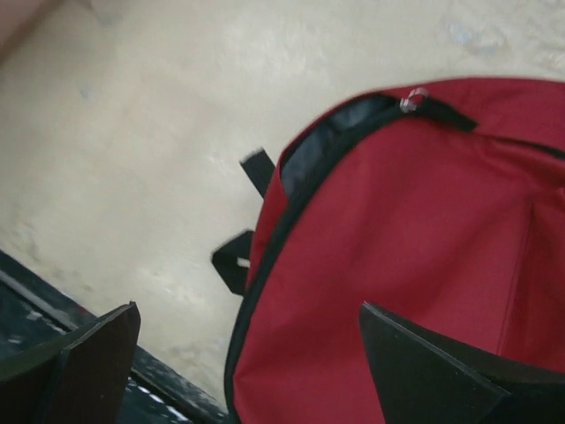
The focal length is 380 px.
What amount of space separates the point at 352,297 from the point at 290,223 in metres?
0.06

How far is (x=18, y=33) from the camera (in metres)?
0.36

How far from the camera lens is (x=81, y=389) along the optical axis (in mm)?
90

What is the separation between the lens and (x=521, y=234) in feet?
0.89

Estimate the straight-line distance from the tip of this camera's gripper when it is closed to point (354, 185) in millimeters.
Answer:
120

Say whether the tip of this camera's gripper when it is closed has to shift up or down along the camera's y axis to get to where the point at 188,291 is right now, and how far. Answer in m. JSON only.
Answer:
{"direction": "down", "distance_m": 0.032}

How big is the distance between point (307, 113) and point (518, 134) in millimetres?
151

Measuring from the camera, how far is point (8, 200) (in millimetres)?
362

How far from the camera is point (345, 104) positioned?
240 mm

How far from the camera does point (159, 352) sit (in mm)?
332

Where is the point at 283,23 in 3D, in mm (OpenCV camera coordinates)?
(1, -162, 330)

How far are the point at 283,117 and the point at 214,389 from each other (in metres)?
0.24

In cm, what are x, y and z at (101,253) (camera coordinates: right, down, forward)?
(-17.0, 3.8, 34.5)

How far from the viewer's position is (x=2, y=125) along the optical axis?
0.37 m

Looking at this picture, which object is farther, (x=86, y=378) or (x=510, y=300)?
(x=510, y=300)

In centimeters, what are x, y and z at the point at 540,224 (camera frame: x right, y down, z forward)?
(17.0, 0.8, 26.3)

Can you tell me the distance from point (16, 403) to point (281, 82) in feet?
1.00

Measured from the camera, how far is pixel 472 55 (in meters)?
0.31

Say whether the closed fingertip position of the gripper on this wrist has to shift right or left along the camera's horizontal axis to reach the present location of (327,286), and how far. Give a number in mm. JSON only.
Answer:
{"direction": "right", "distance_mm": 40}

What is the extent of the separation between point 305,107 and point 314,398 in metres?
0.22

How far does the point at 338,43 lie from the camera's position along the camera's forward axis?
0.32 meters

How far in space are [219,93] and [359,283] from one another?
0.20 m

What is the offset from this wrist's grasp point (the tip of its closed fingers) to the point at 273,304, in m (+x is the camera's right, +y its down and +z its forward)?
(0.007, 0.017, 0.082)

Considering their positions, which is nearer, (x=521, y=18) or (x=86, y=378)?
(x=86, y=378)

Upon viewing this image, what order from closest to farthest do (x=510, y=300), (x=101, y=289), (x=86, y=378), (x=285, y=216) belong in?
(x=86, y=378) → (x=285, y=216) → (x=510, y=300) → (x=101, y=289)

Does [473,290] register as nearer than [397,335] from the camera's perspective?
No

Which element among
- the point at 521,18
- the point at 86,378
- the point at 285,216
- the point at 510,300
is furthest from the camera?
the point at 521,18
